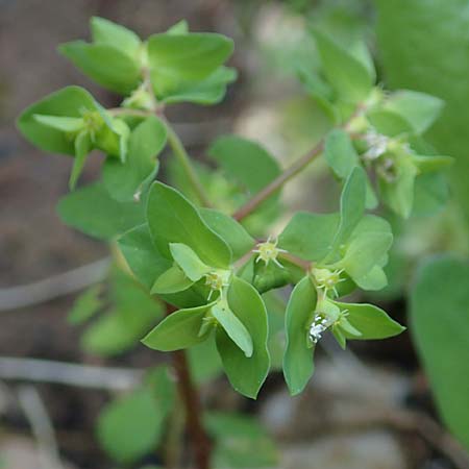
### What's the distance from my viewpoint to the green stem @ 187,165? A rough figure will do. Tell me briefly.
Approximately 12 cm.

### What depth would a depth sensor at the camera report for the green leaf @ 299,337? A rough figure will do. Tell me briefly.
10 cm, roughly.

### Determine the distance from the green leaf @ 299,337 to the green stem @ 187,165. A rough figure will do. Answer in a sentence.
It comes to 2 cm.

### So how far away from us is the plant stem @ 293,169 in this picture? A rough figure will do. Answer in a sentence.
It's about 12 cm away.

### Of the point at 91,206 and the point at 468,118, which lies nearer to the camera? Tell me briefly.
The point at 91,206, by the look of it.

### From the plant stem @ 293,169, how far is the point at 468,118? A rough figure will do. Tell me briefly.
Looks like 4 cm.

